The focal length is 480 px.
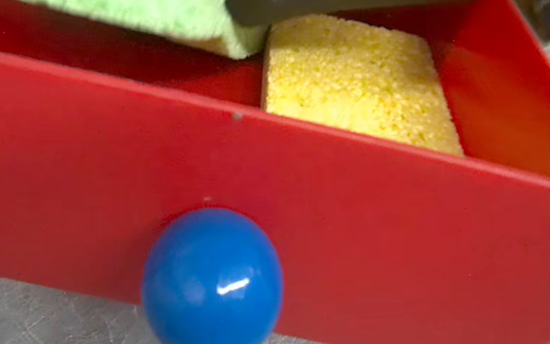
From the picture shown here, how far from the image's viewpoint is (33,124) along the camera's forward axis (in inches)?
3.65

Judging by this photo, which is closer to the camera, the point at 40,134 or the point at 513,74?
the point at 40,134

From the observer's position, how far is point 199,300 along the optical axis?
9.0cm

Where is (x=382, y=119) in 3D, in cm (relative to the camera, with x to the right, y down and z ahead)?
(3.7, -1.8, 17.6)

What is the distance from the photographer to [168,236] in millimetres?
98

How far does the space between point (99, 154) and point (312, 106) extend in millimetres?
89

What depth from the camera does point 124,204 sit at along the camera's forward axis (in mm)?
107

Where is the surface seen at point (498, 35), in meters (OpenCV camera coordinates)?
(0.076, -0.045, 0.177)

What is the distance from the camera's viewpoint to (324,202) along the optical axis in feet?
0.343

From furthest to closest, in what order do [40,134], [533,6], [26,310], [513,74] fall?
[26,310] > [513,74] > [533,6] > [40,134]

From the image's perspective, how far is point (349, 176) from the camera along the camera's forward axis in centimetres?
10.0

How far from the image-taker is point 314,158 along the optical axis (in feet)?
0.317

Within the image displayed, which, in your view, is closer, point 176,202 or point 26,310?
point 176,202

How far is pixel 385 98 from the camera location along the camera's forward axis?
0.183 meters

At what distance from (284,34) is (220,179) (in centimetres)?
10.8

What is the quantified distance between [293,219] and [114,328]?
0.214 metres

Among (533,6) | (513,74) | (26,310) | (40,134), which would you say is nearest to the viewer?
(40,134)

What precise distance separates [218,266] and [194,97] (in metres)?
0.031

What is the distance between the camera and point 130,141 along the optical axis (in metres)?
0.095

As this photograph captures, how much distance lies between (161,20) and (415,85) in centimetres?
10.6

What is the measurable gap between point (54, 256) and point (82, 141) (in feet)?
0.133

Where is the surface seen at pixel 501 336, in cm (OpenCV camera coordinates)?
(5.8, 4.0, 13.5)
